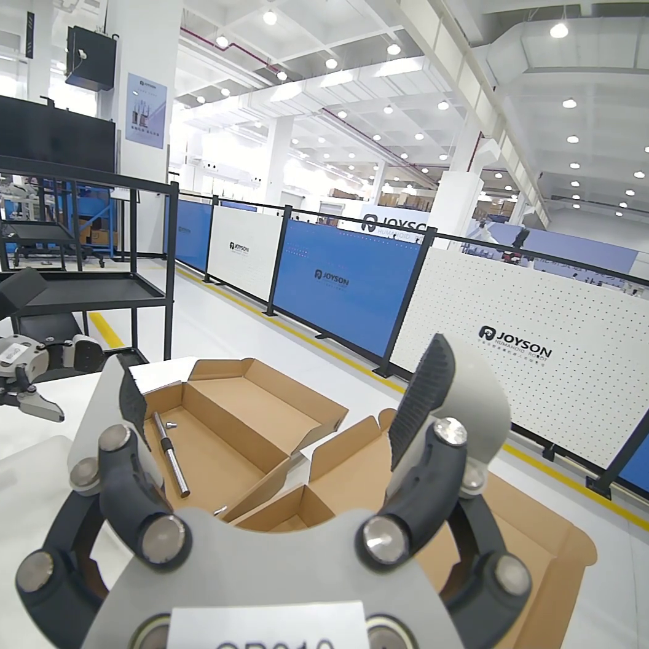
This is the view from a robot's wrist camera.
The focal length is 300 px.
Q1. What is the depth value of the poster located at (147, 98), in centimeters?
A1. 251

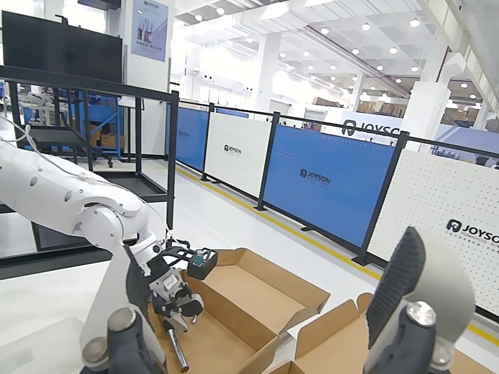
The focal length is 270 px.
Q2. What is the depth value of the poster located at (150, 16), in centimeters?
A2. 251

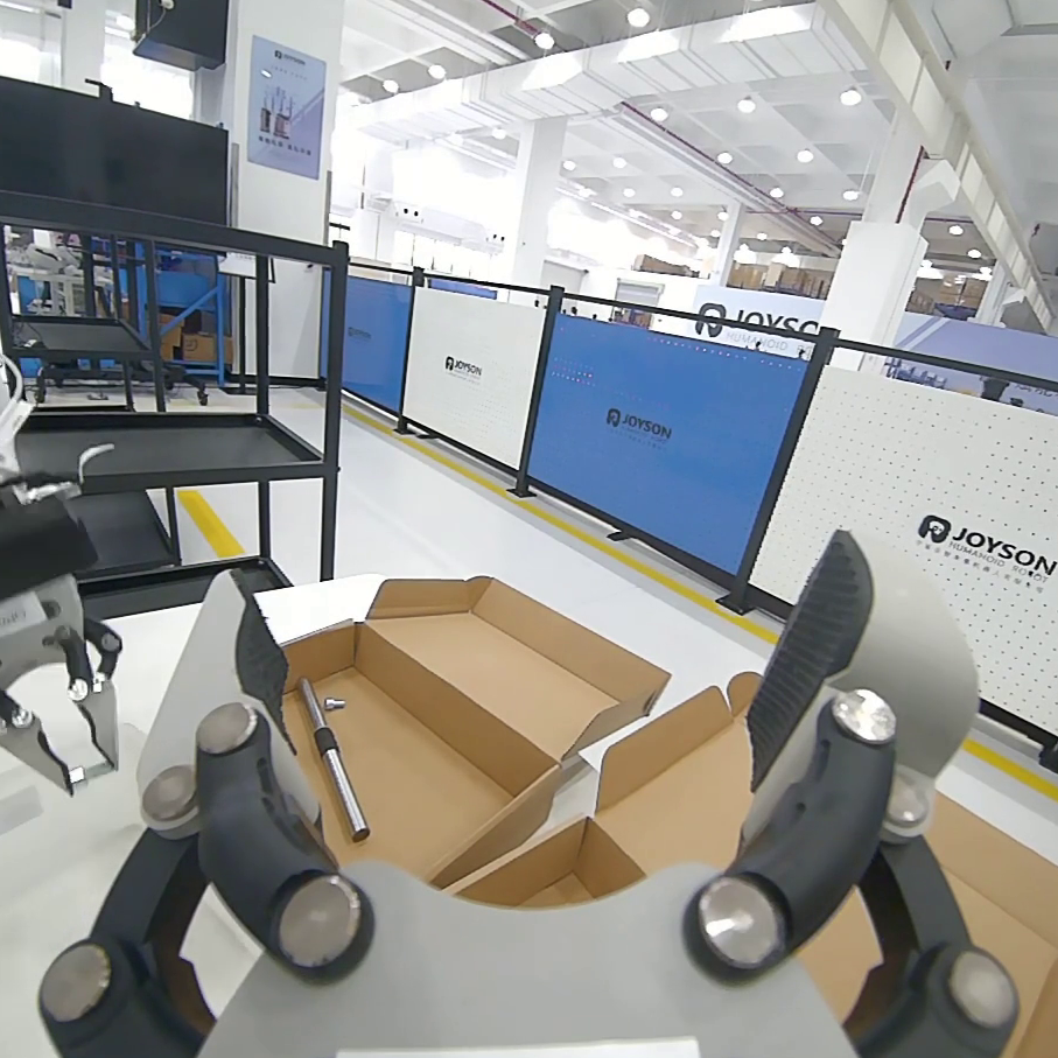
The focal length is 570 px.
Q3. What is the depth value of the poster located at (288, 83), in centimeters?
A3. 251

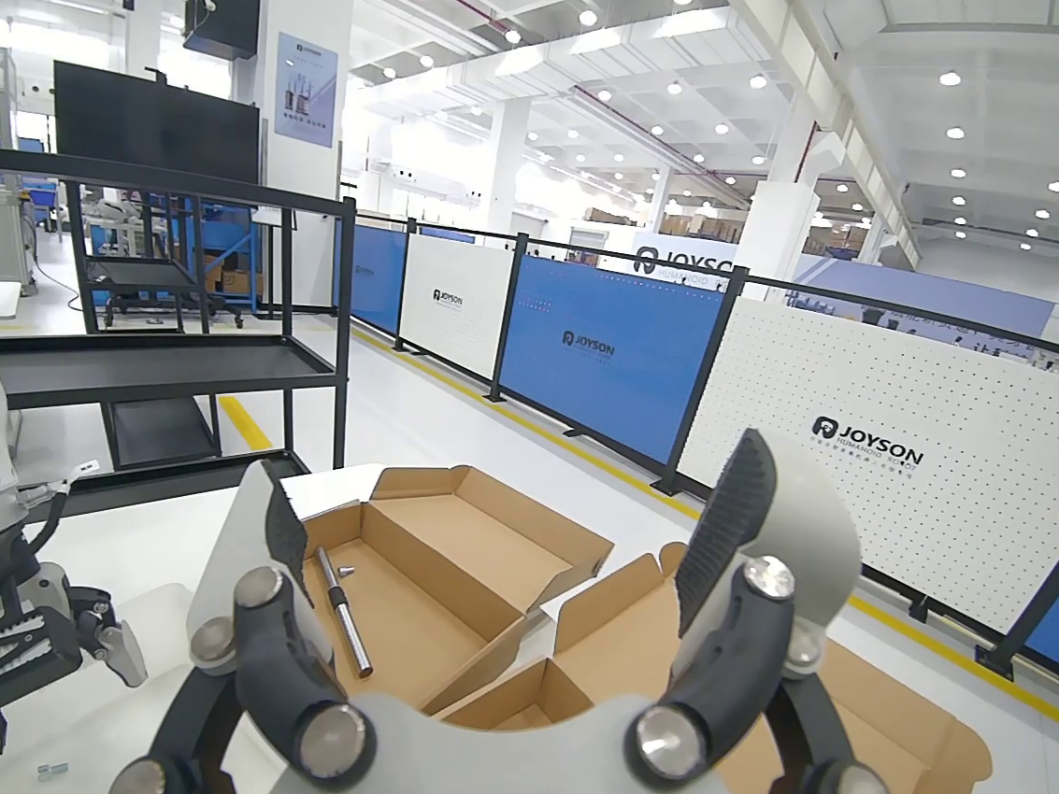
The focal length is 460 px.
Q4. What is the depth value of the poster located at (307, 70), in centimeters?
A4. 251

